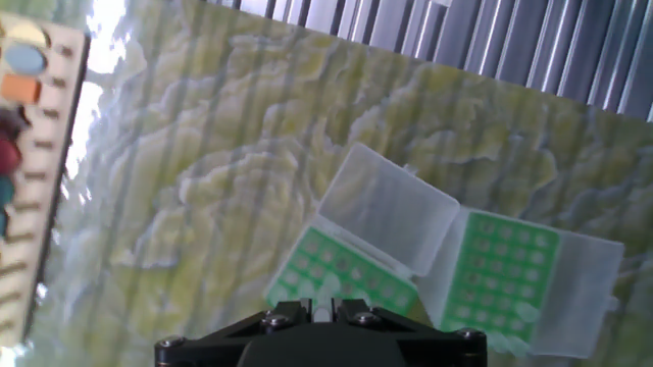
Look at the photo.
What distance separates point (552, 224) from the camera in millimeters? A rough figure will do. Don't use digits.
five hundred seventy-four millimetres
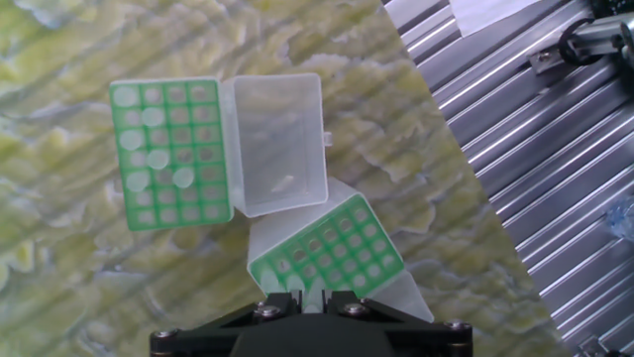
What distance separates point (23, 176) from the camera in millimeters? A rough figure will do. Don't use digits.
four hundred seventy-five millimetres
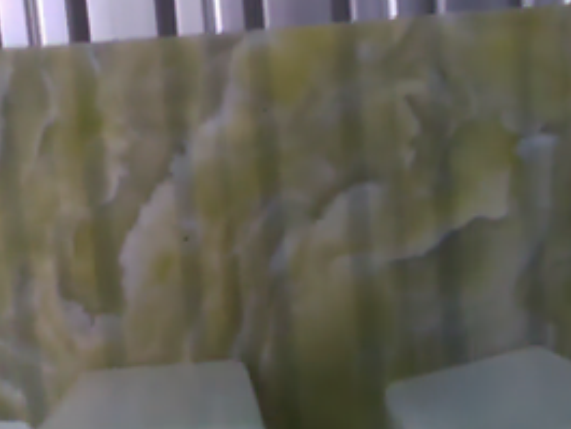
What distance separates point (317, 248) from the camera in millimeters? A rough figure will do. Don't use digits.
four hundred fifty-two millimetres
